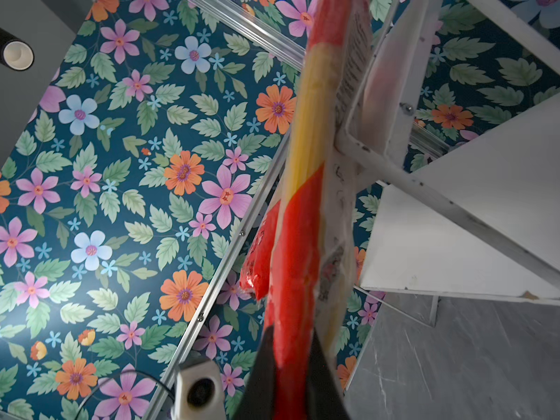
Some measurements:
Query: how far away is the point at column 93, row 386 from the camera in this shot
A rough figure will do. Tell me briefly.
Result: The point at column 93, row 386 lies at roughly 58cm from the camera.
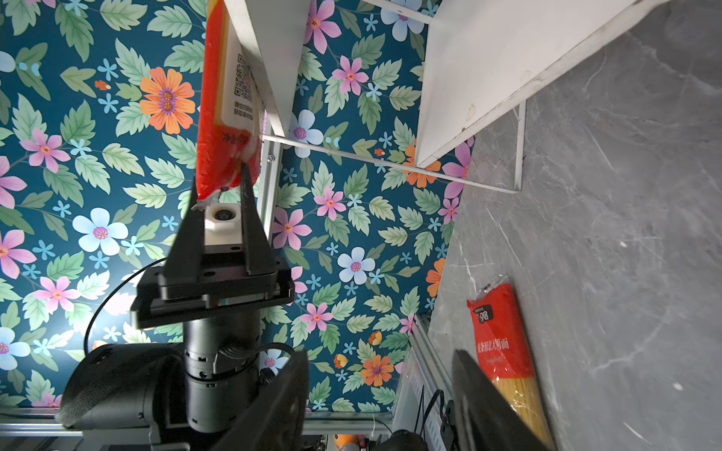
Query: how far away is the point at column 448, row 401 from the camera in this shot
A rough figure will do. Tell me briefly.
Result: The point at column 448, row 401 lies at roughly 46cm from the camera.
